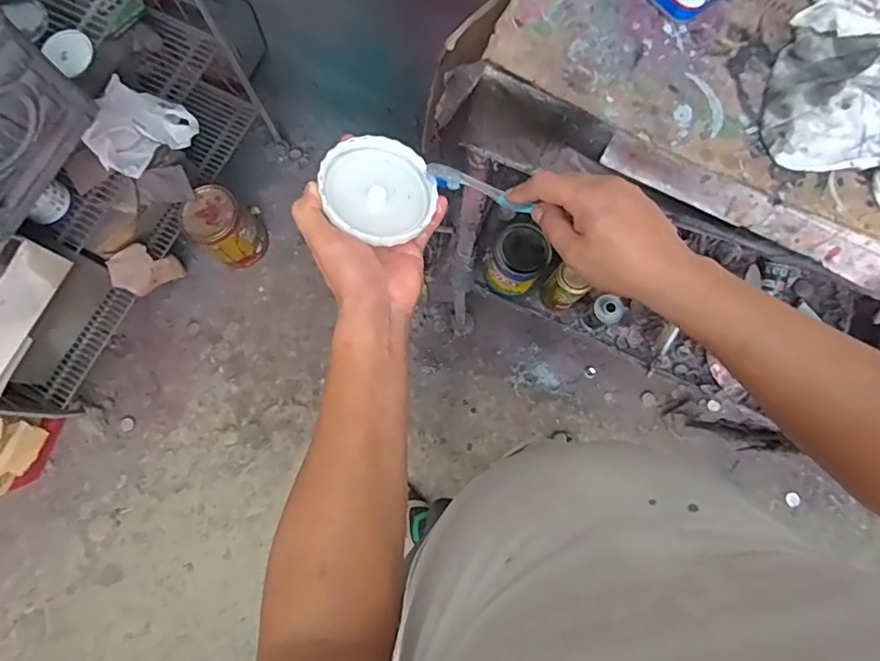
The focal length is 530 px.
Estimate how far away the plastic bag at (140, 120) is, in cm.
114.7
